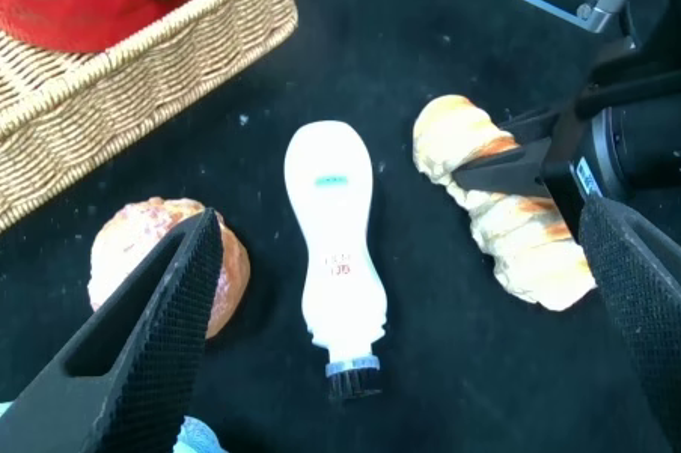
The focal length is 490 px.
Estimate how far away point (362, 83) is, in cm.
32.7
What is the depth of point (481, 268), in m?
0.29
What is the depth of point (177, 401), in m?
0.09
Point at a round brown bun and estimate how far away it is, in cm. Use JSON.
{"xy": [131, 234], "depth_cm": 21.8}
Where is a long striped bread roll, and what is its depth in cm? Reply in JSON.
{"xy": [519, 231], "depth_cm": 25.7}
